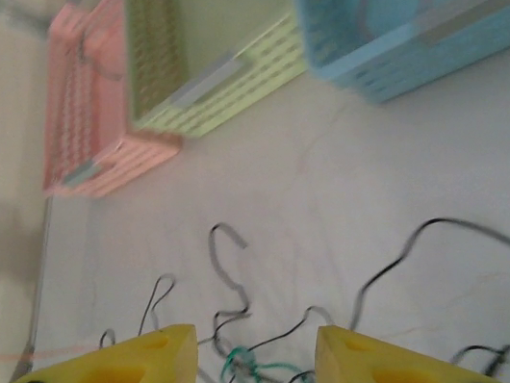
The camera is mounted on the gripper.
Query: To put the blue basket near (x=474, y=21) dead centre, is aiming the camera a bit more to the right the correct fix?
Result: yes
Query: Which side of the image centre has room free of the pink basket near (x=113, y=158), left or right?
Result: right
